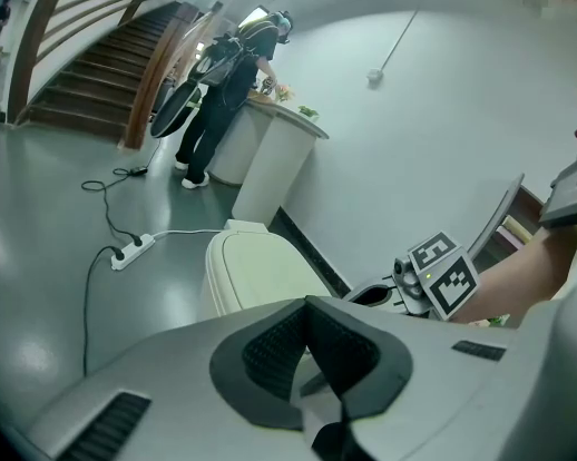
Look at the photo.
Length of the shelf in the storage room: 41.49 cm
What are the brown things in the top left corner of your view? They are stairs with a railing.
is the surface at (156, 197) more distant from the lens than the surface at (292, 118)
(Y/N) Y
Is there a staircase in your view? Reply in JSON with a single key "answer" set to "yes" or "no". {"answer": "yes"}
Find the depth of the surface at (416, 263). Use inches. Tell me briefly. Roughly 7.0 inches from the viewpoint.
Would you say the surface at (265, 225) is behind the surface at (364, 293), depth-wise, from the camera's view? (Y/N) Y
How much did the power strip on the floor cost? I can't tell what the power strip cost from this photo.
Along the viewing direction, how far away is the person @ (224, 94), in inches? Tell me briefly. Its depth is about 34.4 inches.
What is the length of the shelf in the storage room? The shelf in the storage room is 41.49 cm long.
